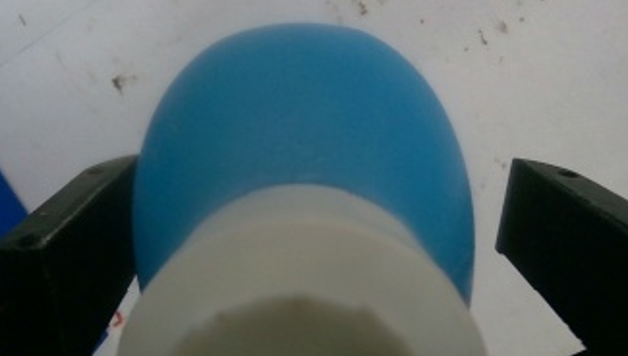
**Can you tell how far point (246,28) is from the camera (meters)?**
0.204m or so.

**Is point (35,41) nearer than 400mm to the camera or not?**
Yes.

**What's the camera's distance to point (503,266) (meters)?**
That's 0.240m.

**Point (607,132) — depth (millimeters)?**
The depth is 224mm.

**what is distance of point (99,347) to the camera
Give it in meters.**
Estimated at 0.243m.

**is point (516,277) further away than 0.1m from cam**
Yes.

